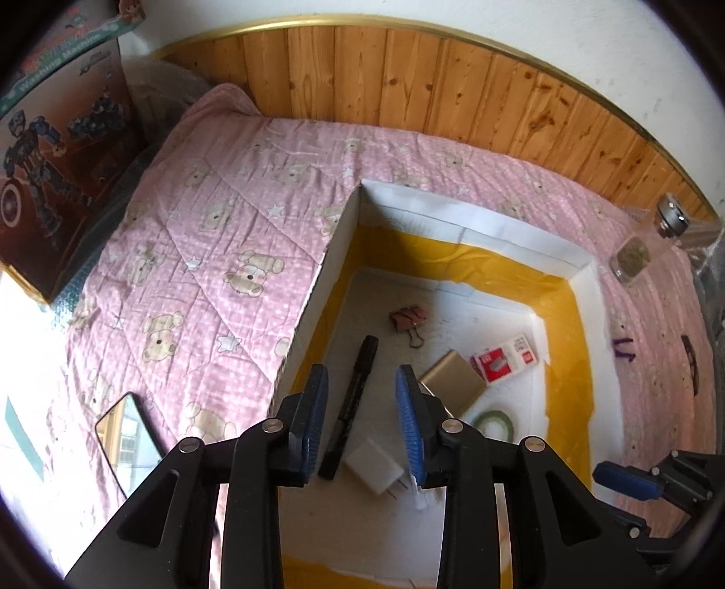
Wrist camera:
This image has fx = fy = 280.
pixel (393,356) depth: 25.5cm.
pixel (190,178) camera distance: 37.1cm.
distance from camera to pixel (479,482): 5.2cm.
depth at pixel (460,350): 26.0cm.
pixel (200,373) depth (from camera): 23.4cm.
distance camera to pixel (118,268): 28.6cm.
